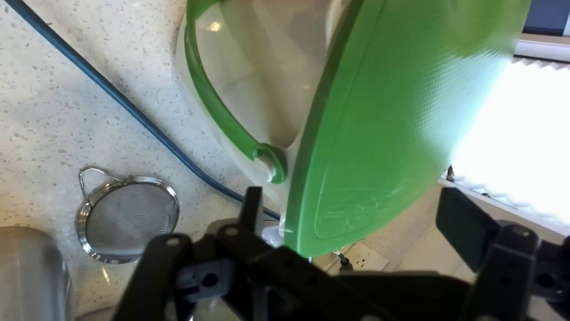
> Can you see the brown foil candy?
no
